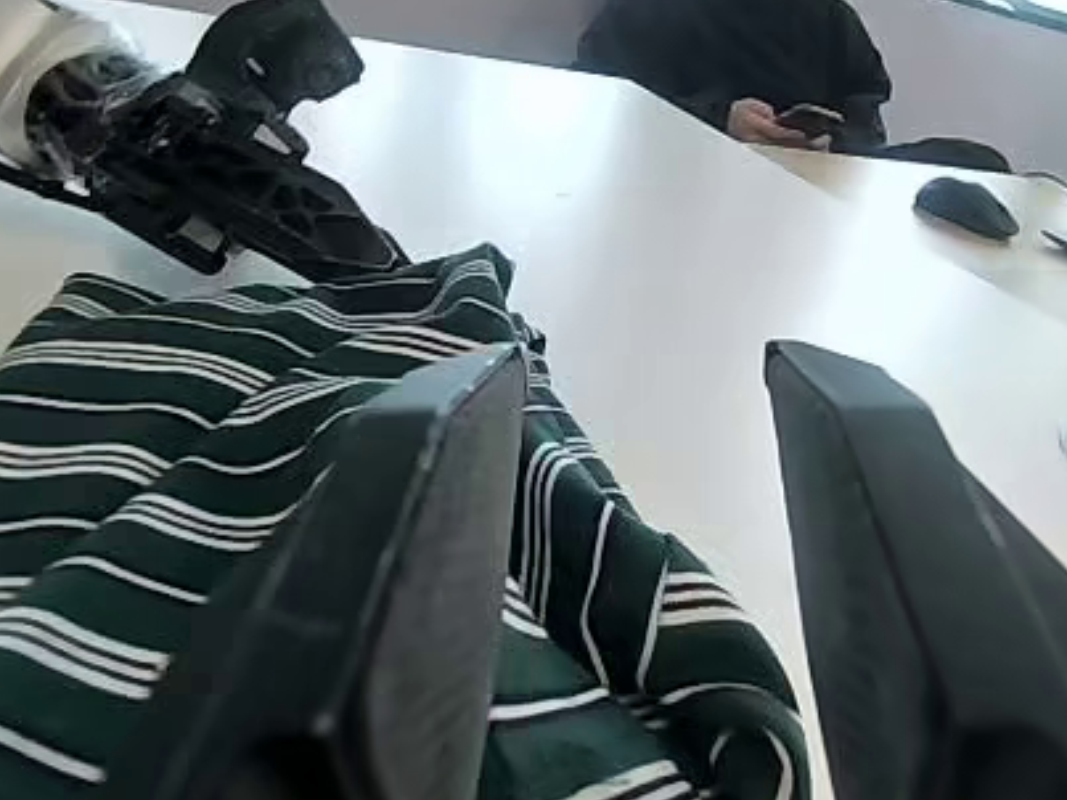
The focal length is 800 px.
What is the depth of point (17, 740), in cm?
13.7
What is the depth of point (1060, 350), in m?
0.491
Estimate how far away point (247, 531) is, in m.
0.197
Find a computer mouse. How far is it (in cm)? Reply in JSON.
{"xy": [965, 205], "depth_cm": 76.1}
